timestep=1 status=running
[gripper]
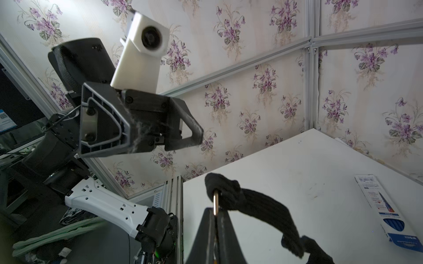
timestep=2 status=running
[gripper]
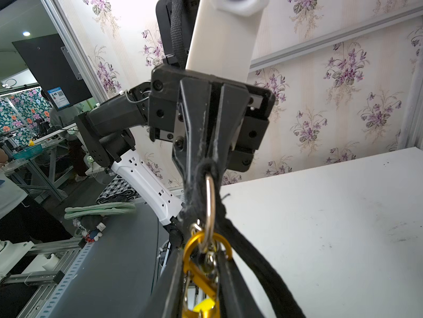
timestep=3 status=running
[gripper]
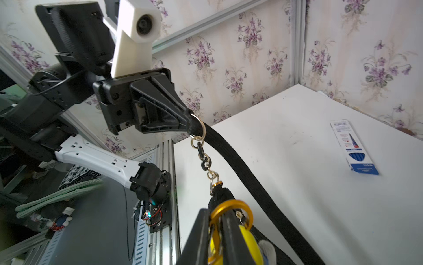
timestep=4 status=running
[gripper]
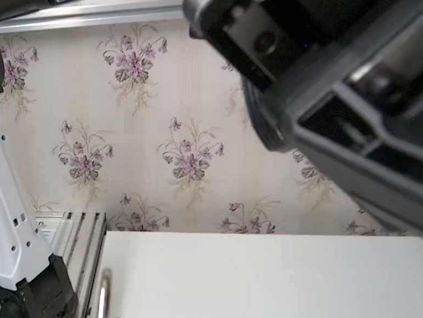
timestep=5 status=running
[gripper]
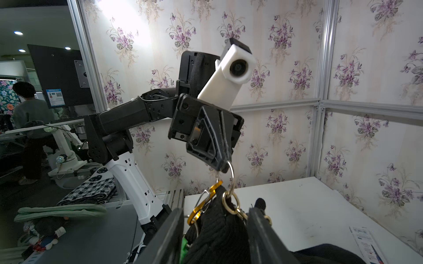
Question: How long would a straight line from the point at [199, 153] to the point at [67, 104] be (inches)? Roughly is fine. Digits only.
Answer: 32

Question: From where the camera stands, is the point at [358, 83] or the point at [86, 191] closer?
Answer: point at [358, 83]

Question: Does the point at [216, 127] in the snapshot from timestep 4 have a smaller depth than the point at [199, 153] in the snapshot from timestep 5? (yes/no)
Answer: No.

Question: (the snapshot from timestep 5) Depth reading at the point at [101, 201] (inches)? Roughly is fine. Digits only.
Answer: 28

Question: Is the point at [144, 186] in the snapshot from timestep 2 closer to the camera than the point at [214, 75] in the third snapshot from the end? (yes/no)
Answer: Yes.

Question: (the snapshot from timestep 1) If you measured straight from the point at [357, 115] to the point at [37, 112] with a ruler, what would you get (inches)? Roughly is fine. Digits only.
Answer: 49

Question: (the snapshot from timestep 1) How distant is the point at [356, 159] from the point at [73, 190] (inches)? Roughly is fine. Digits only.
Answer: 34

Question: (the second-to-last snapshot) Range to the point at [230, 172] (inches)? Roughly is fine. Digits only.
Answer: 29

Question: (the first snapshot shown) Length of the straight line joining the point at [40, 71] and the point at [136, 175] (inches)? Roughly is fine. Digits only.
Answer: 19

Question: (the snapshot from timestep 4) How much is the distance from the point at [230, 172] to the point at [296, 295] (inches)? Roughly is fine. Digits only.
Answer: 9

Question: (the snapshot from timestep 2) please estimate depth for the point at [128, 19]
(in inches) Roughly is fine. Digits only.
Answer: 20

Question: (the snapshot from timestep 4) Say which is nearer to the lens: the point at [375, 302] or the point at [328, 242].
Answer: point at [375, 302]

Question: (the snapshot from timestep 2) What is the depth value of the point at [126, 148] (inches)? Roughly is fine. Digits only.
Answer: 16

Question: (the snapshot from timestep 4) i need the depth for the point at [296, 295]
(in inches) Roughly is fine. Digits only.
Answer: 25

